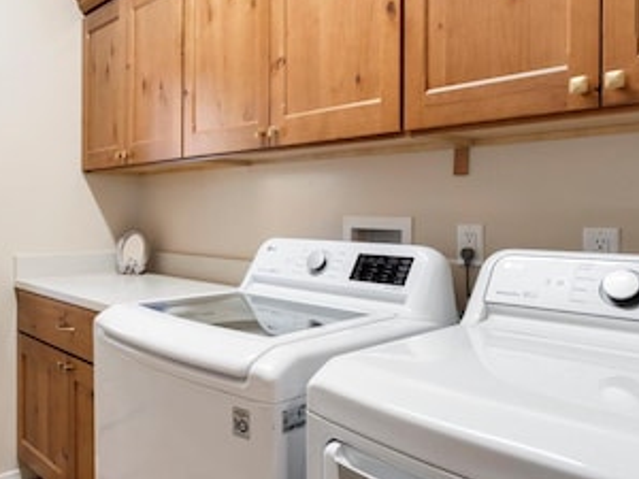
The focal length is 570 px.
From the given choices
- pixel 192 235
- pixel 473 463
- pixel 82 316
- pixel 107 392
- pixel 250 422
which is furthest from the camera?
pixel 192 235

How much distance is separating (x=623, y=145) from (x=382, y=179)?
0.65 m

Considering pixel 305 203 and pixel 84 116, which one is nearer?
pixel 305 203

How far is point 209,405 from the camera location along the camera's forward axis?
41.4 inches

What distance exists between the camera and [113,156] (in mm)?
2331

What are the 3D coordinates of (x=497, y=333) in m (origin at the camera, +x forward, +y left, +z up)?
(1.25, -0.35, -0.19)

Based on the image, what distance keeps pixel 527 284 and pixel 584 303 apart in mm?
117

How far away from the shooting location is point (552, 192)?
153cm

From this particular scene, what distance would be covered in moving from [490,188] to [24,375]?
198cm

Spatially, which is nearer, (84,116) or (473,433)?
(473,433)

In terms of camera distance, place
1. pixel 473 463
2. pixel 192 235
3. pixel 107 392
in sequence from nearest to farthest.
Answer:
pixel 473 463
pixel 107 392
pixel 192 235

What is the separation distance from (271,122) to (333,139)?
0.82 feet

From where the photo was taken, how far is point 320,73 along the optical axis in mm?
1579

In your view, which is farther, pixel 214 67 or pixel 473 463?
pixel 214 67

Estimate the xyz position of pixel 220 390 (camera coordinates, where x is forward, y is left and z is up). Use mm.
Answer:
(1029, 187, -275)

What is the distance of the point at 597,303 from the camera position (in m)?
1.20

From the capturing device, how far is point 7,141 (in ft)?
7.48

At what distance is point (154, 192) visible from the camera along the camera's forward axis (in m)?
2.73

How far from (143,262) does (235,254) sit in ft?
1.83

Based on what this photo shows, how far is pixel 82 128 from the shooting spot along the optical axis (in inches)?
100

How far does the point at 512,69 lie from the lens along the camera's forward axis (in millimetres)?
1262

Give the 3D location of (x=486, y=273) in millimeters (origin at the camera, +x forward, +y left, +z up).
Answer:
(1368, -361, -74)

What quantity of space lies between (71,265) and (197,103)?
1.08 meters
